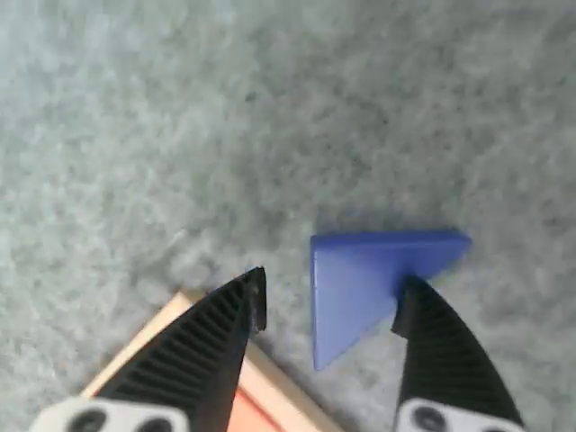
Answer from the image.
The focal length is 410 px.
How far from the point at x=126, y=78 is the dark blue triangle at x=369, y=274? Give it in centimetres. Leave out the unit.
8.9

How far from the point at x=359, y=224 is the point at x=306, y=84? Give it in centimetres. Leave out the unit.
4.2

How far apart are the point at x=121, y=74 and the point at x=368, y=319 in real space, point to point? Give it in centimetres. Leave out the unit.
10.0

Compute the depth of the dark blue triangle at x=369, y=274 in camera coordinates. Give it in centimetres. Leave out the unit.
11.3

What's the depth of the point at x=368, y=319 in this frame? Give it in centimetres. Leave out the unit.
11.7

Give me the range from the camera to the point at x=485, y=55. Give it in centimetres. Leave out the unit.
9.9

